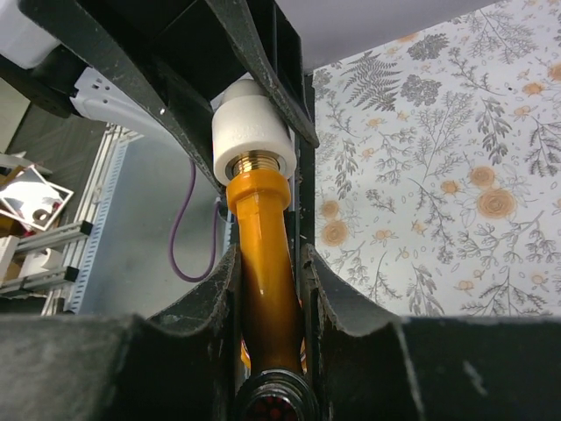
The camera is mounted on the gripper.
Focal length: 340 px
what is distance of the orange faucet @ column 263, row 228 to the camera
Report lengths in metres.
Maybe 0.131 m.
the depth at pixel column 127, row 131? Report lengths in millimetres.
Looks like 900 mm.
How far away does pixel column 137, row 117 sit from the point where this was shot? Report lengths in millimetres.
That's 442 mm.
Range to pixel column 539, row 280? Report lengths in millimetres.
Roughly 353 mm.
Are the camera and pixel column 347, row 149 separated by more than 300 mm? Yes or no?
Yes
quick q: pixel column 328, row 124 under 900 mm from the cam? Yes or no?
Yes
